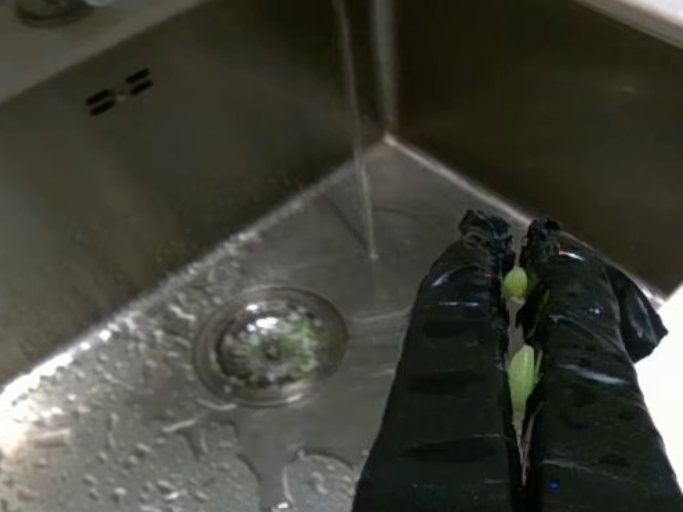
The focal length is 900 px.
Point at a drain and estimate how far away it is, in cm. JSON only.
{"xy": [272, 340], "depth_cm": 67.3}
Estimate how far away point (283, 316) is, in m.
0.689
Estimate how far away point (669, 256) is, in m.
0.656
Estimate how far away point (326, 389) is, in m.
0.645
